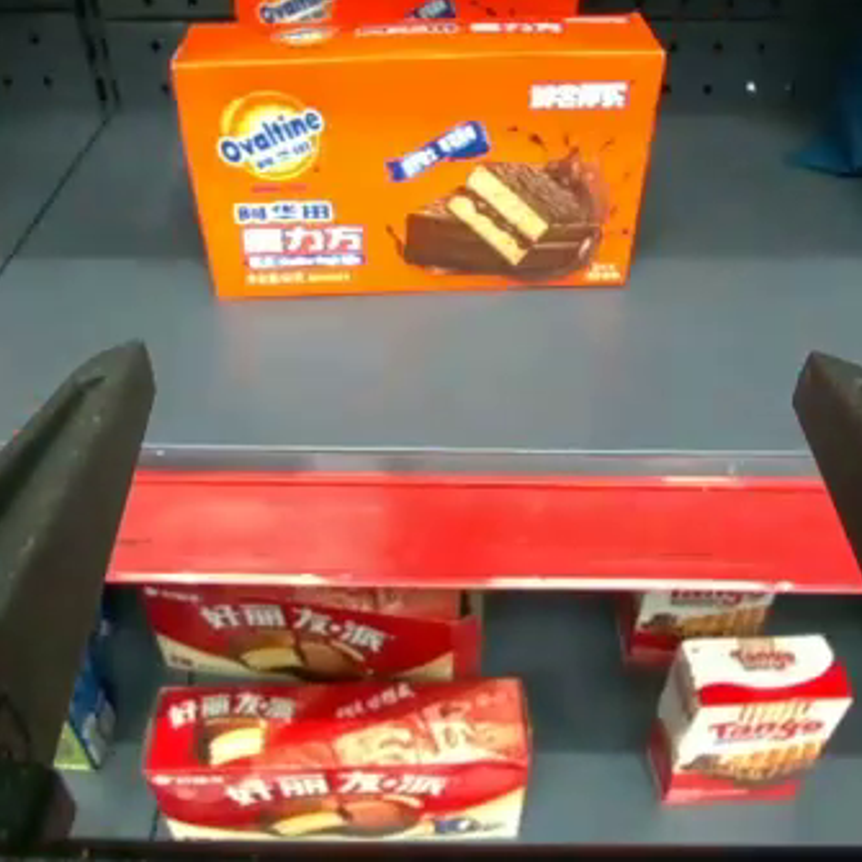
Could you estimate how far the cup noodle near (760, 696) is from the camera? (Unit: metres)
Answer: 0.534 metres
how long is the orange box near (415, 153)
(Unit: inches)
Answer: 7.1 inches
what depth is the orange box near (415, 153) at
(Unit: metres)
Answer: 0.335 metres
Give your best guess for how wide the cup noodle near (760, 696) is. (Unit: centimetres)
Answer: 11.5 centimetres
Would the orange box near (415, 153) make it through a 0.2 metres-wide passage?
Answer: yep
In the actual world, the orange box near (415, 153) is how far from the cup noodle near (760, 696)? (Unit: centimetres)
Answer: 40.9 centimetres
